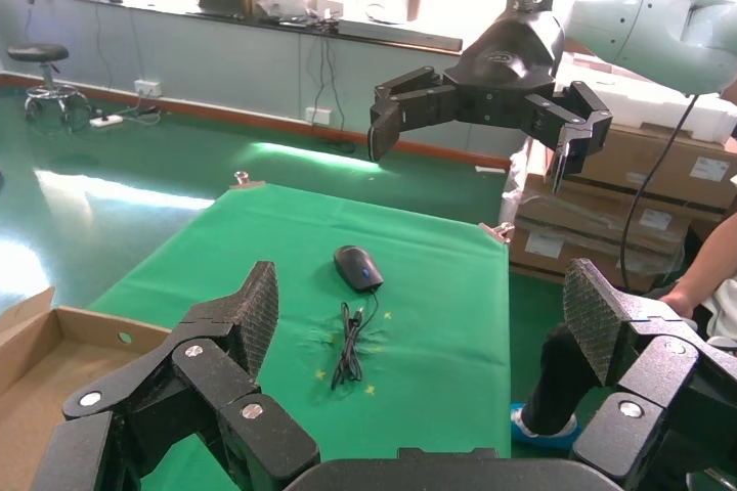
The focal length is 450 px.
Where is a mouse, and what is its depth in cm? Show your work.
Location: (358, 267)
Opposite edges: (342, 277), (373, 260)
Size in the image = √((373 − 342)² + (277 − 260)²) = 35 px
Actual size ≈ 5.9 cm
Depth = focal length × actual size ÷ size in the image = 450 × 5.9 ÷ 35 = 75.9 cm
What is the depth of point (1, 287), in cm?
172.7
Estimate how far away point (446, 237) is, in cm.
87.1
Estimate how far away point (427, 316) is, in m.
0.68
